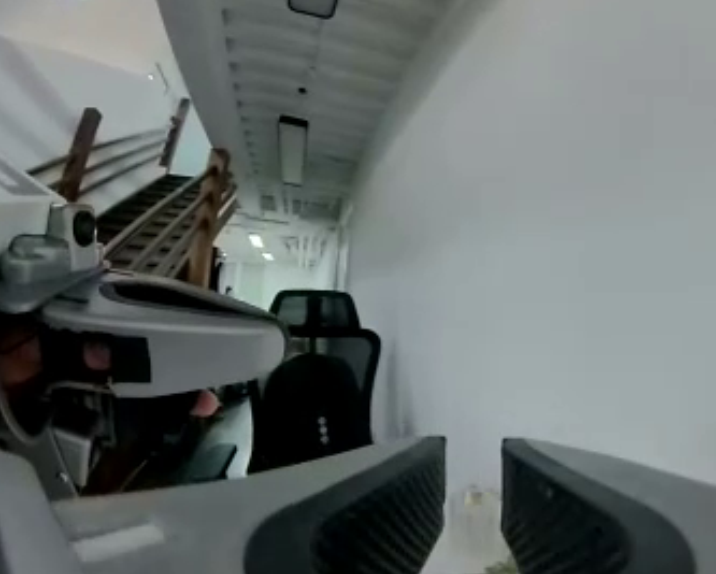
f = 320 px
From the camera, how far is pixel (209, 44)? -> 162.1 cm
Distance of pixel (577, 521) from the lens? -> 5.6 cm
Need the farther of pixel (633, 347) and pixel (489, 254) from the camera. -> pixel (489, 254)
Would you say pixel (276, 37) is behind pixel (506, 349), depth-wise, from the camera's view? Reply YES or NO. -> YES
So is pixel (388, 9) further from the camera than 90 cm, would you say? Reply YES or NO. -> YES
